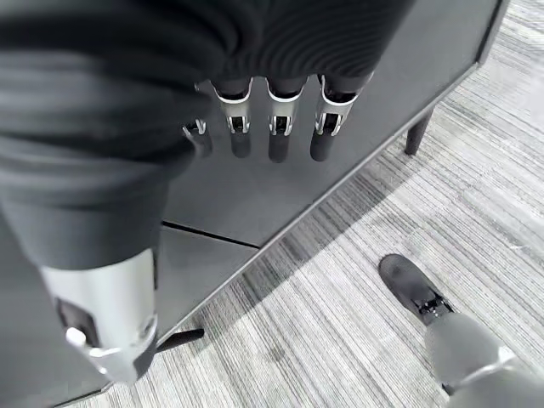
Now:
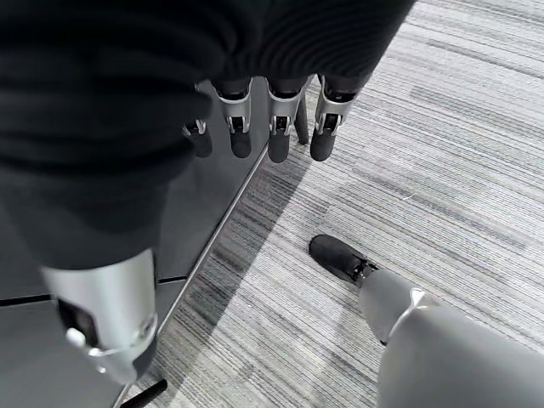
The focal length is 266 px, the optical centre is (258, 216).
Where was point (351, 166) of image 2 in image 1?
[458, 192]
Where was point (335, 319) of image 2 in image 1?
[383, 343]
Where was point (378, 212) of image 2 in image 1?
[474, 253]
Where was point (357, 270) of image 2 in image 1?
[427, 305]
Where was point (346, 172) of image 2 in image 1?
[449, 198]
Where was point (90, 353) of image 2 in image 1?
on the gripper
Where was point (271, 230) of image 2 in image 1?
[343, 232]
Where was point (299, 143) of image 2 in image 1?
[405, 152]
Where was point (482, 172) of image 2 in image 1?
out of view
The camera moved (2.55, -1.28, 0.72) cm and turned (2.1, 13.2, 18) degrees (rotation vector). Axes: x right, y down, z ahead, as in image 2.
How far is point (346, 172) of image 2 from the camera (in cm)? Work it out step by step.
Same point in image 1: (449, 198)
Lens distortion: small
Without the rotation = (449, 198) rotated by (-2.1, -13.2, -18) degrees = (357, 167)
Parallax in x = 357 − 346 = 11 px
Pixels from centre = 357 − 258 = 99 px
Depth = (focal length × move right − pixels from centre × move ahead) ÷ parallax = (266 × 2.55 − 99 × 0.72) ÷ 11 = (678.3 − 71.28) ÷ 11 = 607.02 ÷ 11 = 55.2 cm
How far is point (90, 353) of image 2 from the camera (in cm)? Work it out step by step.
Same point in image 1: it moves with the camera, so can't triangulate
Depth by eye ≈ 7.7 cm
